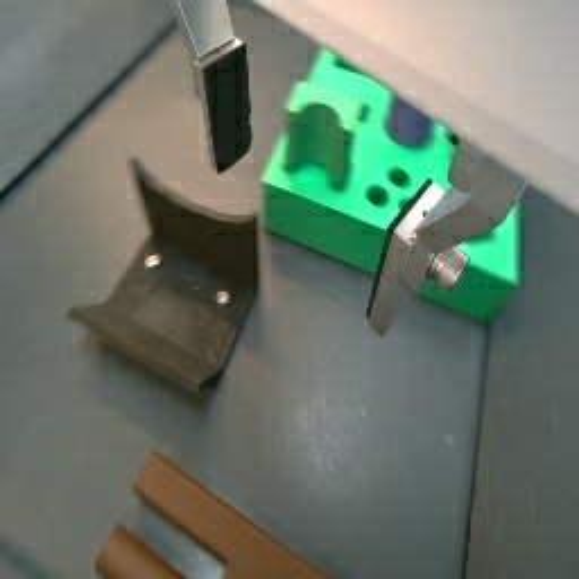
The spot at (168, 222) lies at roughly 32.9 cm from the camera.
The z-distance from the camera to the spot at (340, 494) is 26.1 cm.
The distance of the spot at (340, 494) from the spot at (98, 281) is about 26.1 cm.
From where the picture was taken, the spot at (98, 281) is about 33.6 cm away.
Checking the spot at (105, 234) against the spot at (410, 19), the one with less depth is the spot at (410, 19).
